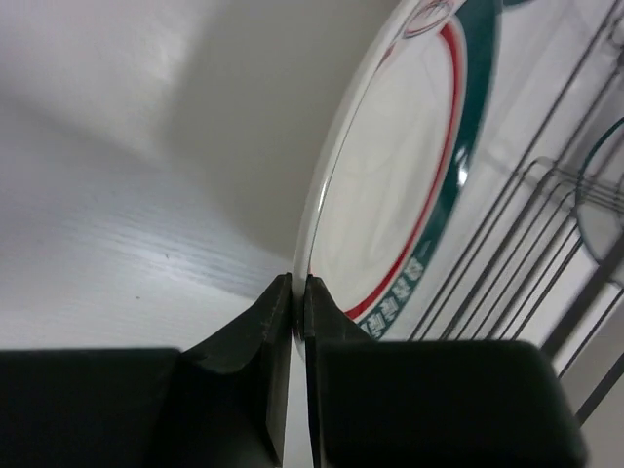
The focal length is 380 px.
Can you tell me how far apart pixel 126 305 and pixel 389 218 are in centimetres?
16.0

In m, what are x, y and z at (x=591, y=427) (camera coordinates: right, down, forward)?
(0.626, 0.439, 0.860)

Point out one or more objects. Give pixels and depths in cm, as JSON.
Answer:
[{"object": "table", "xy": [117, 214], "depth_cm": 15.9}]

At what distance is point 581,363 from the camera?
3.034ft

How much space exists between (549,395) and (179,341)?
8.06 inches

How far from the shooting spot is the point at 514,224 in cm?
34.9

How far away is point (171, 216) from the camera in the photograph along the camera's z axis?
0.172 m

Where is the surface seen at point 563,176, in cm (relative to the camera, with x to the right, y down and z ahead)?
(23.3, -5.4, 35.7)

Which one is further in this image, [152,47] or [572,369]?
[572,369]

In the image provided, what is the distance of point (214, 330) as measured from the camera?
0.217m

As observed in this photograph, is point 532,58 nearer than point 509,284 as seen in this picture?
Yes

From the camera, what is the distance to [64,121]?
13.5 centimetres

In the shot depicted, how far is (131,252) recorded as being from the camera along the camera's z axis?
16.9 cm

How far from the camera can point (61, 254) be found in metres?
0.155

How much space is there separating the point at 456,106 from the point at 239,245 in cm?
15.6

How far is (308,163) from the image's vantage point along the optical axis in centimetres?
19.8

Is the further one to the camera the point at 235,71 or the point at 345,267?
the point at 345,267

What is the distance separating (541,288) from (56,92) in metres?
0.509
